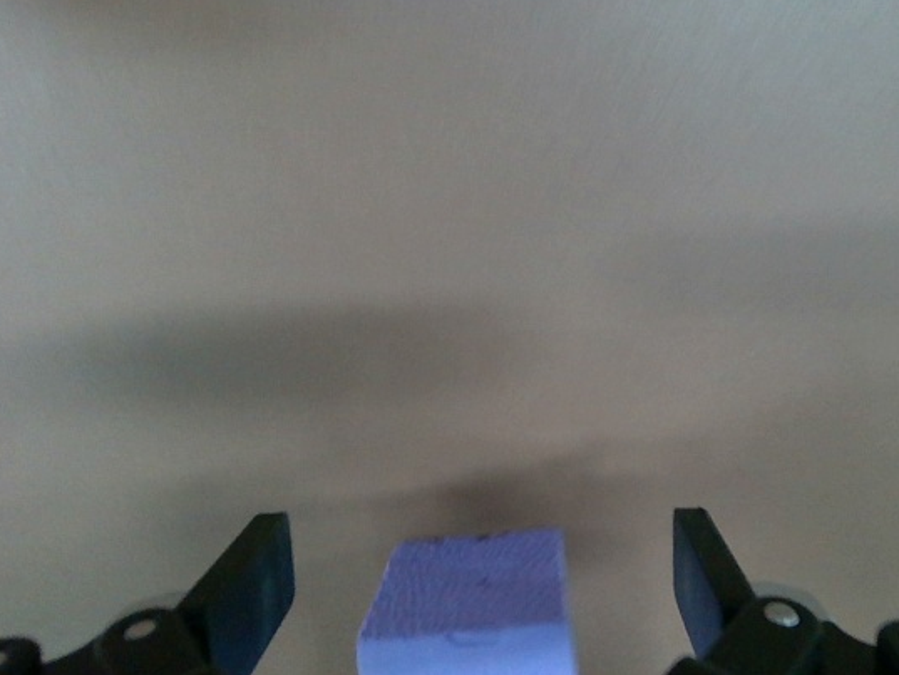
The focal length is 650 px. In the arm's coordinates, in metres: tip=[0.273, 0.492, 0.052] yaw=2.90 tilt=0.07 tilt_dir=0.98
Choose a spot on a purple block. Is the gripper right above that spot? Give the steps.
Purple block: pixel (471, 610)
Spot straight below the gripper: (497, 433)
Error right in the image ≈ -0.005 m
Error up in the image ≈ -0.027 m
Image right, in the arm's axes = (cos(yaw), sin(yaw)) = (cos(2.90), sin(2.90)) = (-0.971, 0.239)
Image up, in the arm's axes = (-sin(yaw), cos(yaw)) = (-0.239, -0.971)
Move = error right × image right + error up × image up = -0.005 × (-0.971, 0.239) + (-0.027) × (-0.239, -0.971) = (0.011, 0.025) m
New position = tip + move = (0.273, 0.492) + (0.011, 0.025) = (0.284, 0.517) m
Length of the move = √(0.011² + 0.025²) = 0.027 m
Lined up (within 0.02 m)? 0.027 ≥ 0.02, so no
